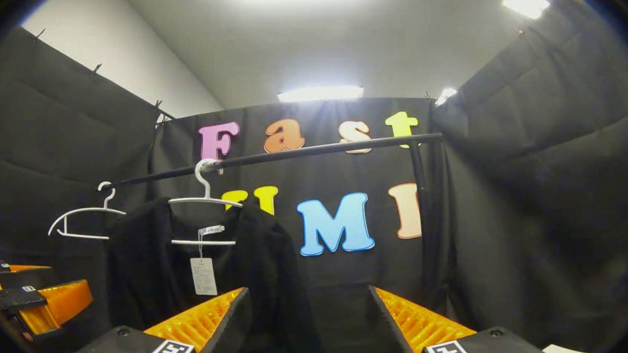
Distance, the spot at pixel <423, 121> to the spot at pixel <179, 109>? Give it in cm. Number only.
227.5
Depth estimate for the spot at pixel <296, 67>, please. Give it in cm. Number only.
240.3
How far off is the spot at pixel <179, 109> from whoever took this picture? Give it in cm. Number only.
215.2
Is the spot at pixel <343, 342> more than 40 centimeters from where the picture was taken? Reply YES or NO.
YES
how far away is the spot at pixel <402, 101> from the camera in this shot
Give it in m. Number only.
1.359
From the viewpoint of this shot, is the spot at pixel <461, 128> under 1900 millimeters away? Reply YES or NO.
YES
